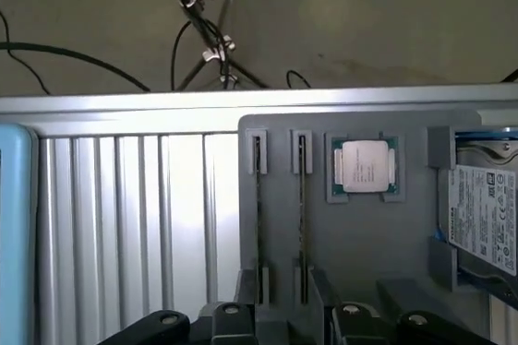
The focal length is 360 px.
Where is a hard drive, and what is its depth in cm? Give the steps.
Pixel: (500, 234)
Edges: (495, 133), (495, 295)
Apparent size = 295 - 133 = 162 px
Actual size: about 10.6 cm
Depth = focal length * actual size / apparent size = 360 * 10.6 / 162 = 23.6 cm
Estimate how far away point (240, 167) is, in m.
0.313
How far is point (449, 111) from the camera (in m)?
0.309
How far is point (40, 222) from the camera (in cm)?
32.0
